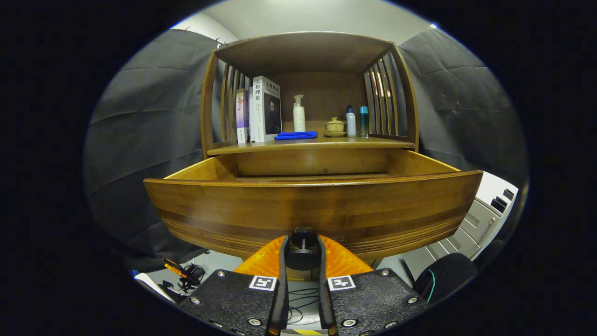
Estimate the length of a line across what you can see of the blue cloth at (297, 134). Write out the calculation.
True size: about 14.5 cm
Edge pixels: (276, 136), (317, 134)
Size in pixels = sqrt((317 - 276)^2 + (136 - 134)^2) = 41 px
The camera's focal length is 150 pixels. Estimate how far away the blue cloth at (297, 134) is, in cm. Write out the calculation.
Distance = focal length * true size / size in pixels = 150 * 14.5 / 41 = 53.0 cm
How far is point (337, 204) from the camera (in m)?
0.14
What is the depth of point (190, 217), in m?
0.16
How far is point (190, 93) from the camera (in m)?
0.71
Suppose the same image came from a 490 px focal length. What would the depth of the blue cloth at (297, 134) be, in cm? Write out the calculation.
Distance = focal length * true size / size in pixels = 490 * 14.5 / 41 = 173.3 cm
